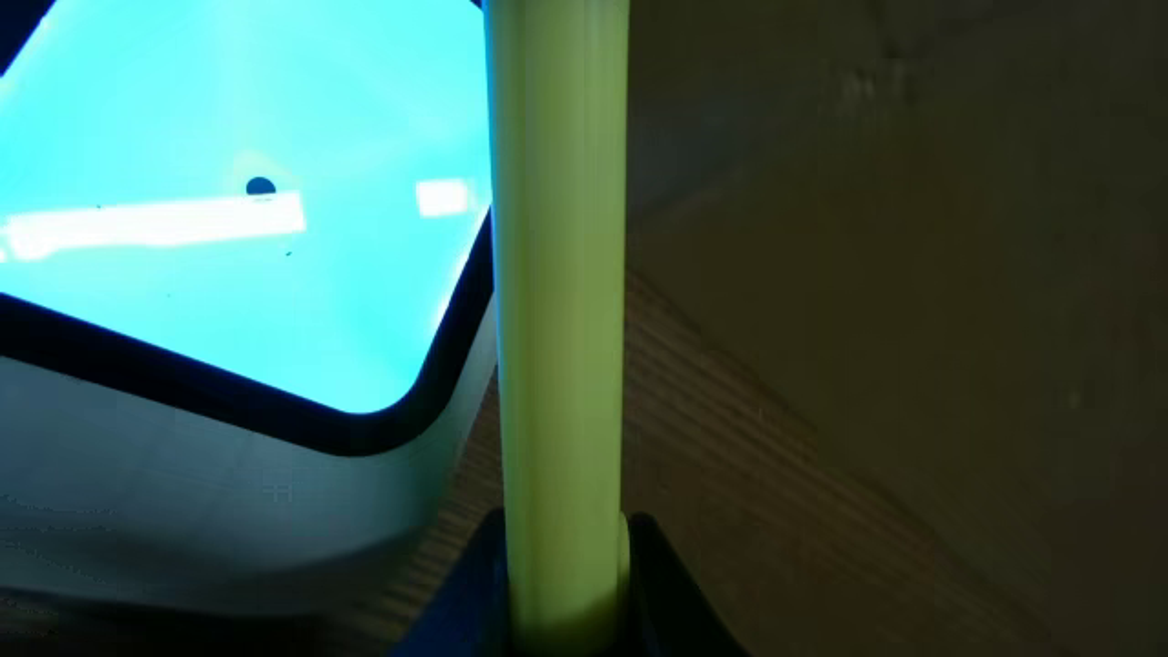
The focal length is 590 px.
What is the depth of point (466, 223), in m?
0.105
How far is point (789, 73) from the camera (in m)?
0.176
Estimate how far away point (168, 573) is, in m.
0.085
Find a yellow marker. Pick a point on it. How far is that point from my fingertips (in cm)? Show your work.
Where the fingertips would meet: at (577, 543), depth ≈ 9.5 cm
Yellow marker: at (557, 39), depth ≈ 5.9 cm
Forward = object depth − fingertip depth = 5.9 − 9.5 = -3.6 cm
Right of the fingertips ≈ -0.2 cm
Down from the fingertips ≈ -6.4 cm
Straight-line distance = √(forward² + right² + down²) = √((-3.6)² + (-0.2)² + (-6.4)²) = 7.3 cm
